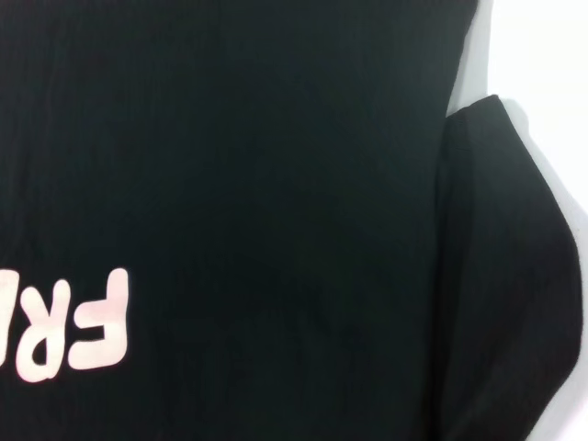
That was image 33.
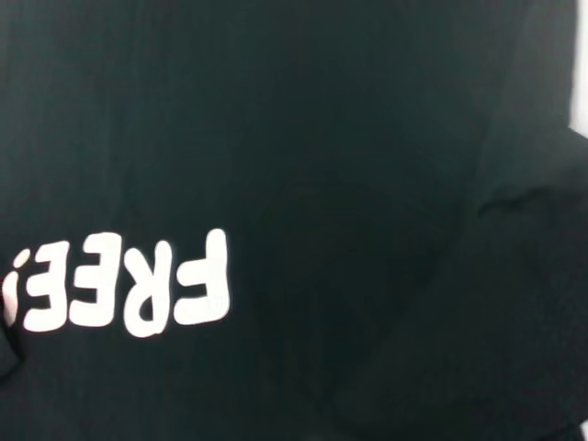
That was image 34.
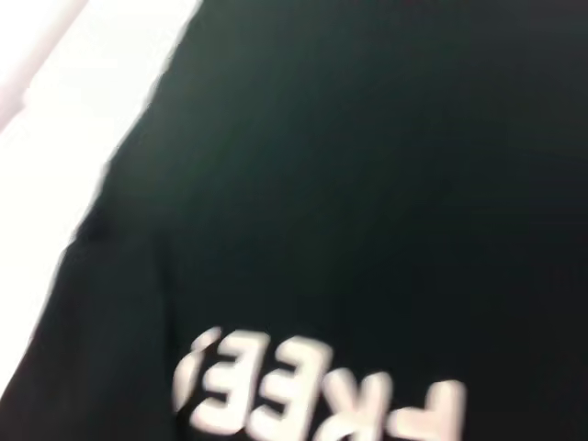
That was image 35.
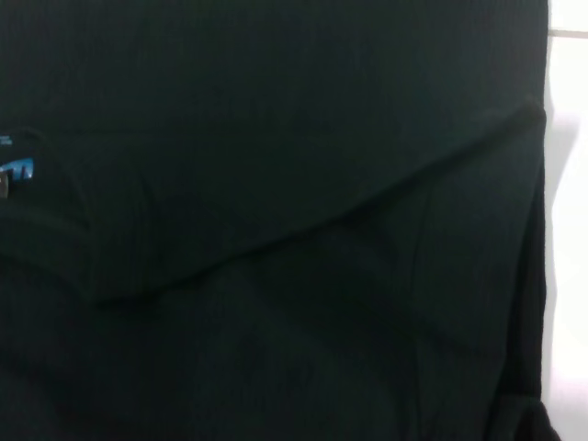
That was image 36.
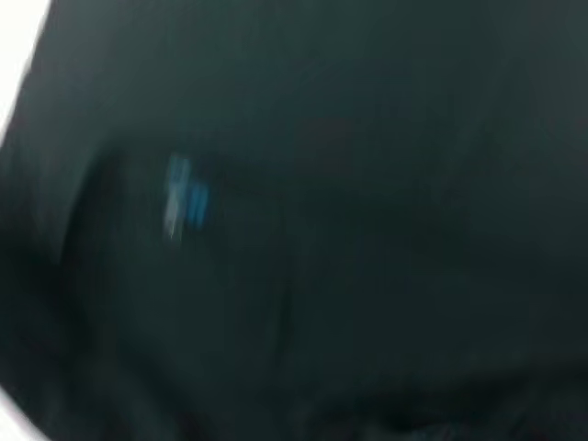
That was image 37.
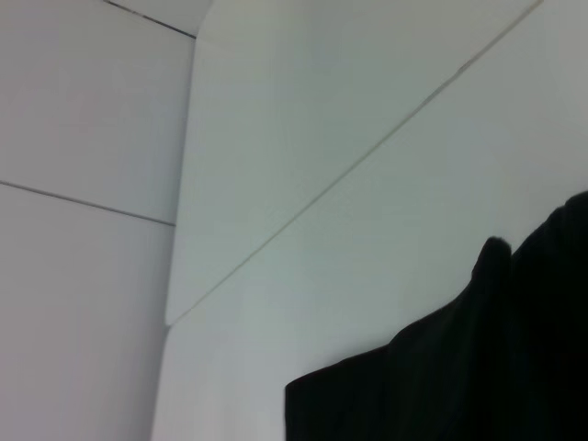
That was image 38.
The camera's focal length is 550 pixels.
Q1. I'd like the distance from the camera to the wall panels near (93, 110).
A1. 35.6 inches

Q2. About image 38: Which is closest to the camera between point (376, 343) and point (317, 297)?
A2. point (376, 343)

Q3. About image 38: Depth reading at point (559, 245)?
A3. 9.7 inches

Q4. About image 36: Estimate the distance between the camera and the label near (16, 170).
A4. 12.3 inches

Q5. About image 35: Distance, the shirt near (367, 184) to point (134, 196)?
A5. 8.3 inches

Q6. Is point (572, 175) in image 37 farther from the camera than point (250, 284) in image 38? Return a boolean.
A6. false

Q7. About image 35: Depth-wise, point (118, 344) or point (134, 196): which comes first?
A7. point (118, 344)

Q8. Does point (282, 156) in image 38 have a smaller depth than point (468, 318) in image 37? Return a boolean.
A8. false

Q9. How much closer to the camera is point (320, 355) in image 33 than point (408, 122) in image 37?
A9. 2.3 inches

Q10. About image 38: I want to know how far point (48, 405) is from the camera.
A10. 28.8 inches

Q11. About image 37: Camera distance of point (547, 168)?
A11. 9.5 inches

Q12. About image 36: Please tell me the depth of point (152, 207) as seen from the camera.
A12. 11.1 inches

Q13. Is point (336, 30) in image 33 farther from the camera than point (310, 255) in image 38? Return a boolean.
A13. false

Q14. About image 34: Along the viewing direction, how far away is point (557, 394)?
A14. 7.8 inches

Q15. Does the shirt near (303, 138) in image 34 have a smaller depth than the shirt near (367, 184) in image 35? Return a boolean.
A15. true

